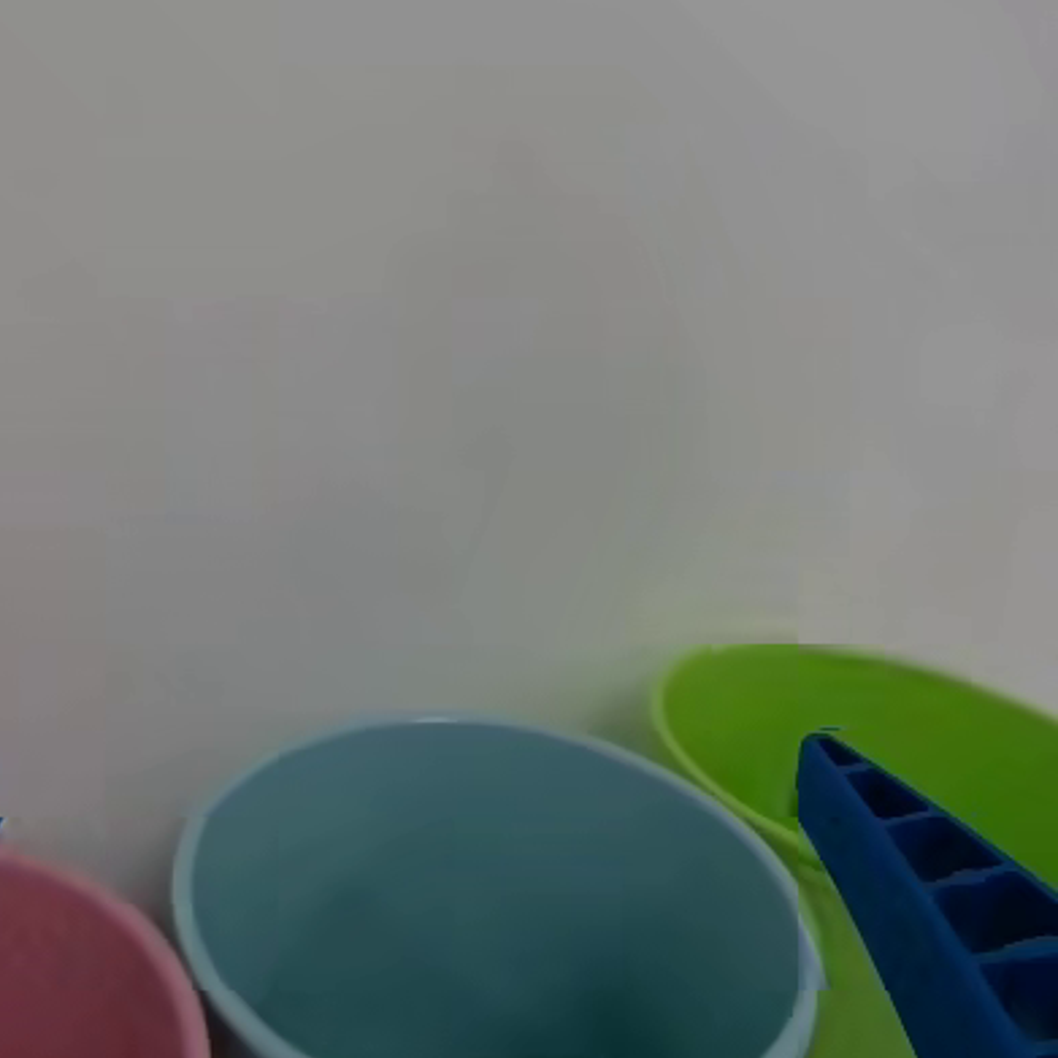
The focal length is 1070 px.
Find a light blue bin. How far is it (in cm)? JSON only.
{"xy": [450, 1026], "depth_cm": 36.7}
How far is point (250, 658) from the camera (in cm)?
33.0
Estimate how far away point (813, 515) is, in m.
0.447
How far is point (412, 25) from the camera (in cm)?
29.9
